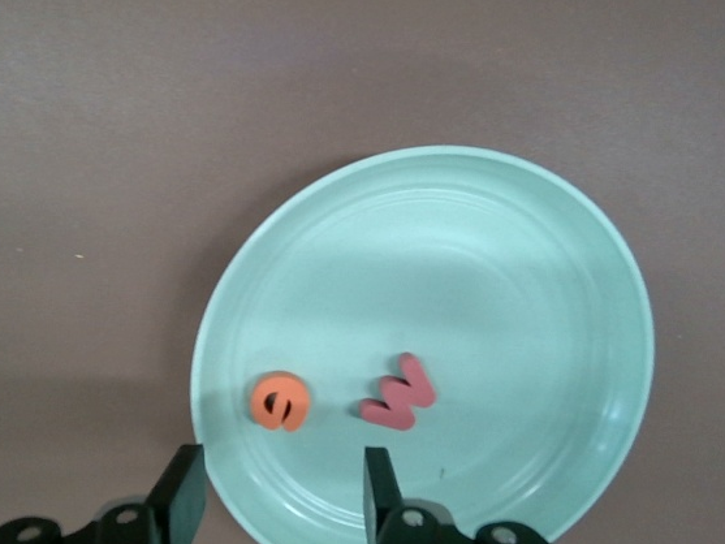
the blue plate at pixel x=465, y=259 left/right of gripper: right
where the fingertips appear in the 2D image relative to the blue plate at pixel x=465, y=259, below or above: below
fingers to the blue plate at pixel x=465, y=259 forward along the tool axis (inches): 2.6
